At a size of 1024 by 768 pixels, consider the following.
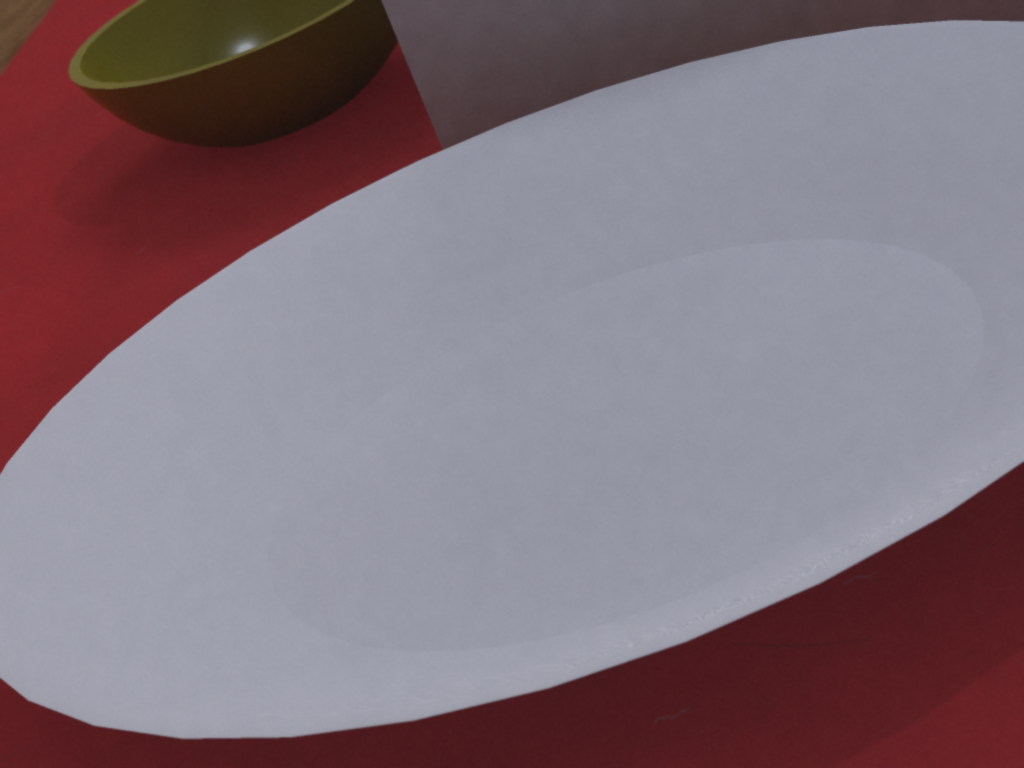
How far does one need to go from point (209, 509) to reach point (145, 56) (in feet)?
0.830

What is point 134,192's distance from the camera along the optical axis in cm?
71.7

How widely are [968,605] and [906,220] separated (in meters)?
0.123

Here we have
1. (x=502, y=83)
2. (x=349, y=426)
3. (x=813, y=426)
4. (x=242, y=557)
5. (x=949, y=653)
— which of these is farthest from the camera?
(x=502, y=83)

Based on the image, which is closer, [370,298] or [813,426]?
[813,426]

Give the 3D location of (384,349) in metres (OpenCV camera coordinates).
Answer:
(-0.024, -0.006, 0.556)

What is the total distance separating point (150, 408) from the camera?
54.5cm

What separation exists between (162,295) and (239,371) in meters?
0.098

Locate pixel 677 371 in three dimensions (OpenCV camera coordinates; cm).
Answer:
(2.8, -0.2, 51.0)

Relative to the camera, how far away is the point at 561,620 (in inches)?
17.65

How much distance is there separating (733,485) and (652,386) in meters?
0.046

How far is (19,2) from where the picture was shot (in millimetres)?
4622

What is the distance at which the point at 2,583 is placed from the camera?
49.0cm

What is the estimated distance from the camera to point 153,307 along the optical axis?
64.3cm

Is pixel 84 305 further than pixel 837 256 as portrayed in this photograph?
Yes

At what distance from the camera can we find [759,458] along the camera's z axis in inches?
18.54

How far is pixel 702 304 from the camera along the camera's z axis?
20.87 inches

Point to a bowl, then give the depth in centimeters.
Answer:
(239,84), 68.4 centimeters
